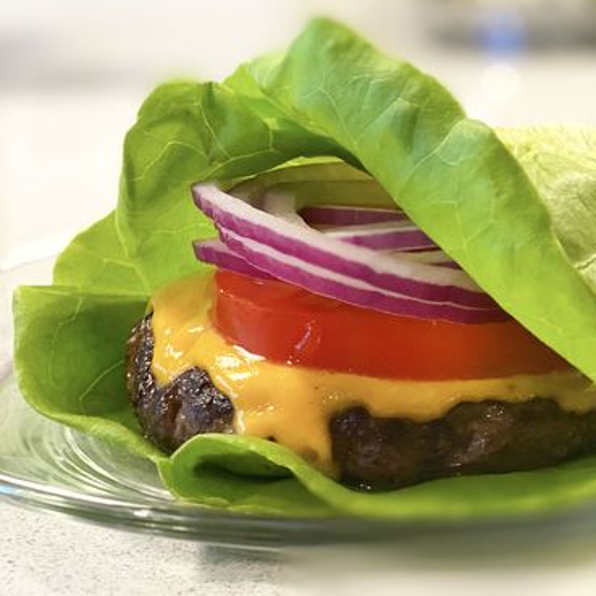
### The length of the red onion slice located at (338,256) is what in cm?
6.8 centimeters

### What's the biggest dimension of the tomato slice located at (369,335) in cm?
7.6 centimeters

### How much distance separates the camera from the melted cheese slice located at (317,391) in cm?
57.5 centimeters

### Give me the direct distance from the tomato slice located at (369,335) to the burger patty located at (378,436). I need it in cm.
2.2 centimeters

